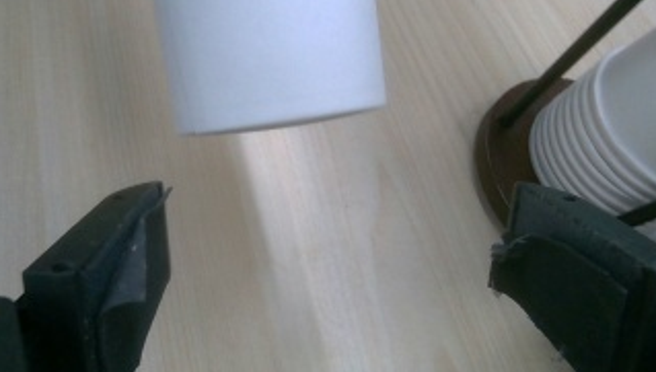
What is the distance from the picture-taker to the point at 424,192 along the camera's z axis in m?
0.217

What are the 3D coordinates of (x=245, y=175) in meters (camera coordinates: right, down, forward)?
(-0.038, -0.005, 0.201)

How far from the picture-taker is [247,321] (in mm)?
177

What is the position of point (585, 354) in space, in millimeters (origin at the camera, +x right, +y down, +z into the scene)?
(42, 28, 77)

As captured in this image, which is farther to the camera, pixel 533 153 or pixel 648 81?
pixel 533 153

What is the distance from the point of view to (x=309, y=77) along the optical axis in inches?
3.52

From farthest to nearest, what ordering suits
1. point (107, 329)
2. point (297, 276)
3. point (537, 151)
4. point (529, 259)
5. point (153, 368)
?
point (537, 151)
point (297, 276)
point (153, 368)
point (529, 259)
point (107, 329)

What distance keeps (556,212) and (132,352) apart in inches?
3.08

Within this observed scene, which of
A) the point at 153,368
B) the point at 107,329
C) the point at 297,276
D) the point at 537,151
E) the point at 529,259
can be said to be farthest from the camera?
the point at 537,151

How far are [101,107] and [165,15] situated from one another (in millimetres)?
128

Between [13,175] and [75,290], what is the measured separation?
15.7 cm

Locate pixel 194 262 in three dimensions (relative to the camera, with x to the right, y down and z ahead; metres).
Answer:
(-0.055, 0.031, 0.181)

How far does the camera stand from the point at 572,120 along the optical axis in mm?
196

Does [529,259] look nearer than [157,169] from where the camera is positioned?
Yes

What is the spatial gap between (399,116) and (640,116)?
9.9 centimetres

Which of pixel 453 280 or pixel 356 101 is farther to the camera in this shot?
pixel 453 280

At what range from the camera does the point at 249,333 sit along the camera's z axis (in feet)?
0.576

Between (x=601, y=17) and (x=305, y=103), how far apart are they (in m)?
0.133

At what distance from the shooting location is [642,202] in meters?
0.185

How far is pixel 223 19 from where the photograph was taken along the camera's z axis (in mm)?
86

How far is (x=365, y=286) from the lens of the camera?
7.60 inches

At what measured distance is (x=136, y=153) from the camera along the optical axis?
0.636 ft

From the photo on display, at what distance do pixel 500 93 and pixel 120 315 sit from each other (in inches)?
9.23
